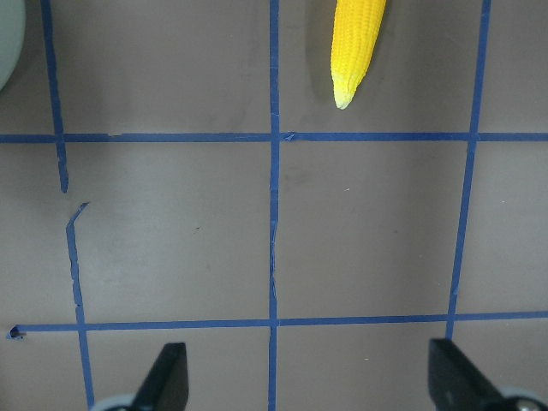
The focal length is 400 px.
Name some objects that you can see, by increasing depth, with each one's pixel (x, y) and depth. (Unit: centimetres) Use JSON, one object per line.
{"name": "pale green plate", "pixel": [12, 12], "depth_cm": 39.0}
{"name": "yellow corn cob", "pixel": [357, 23], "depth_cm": 40.3}

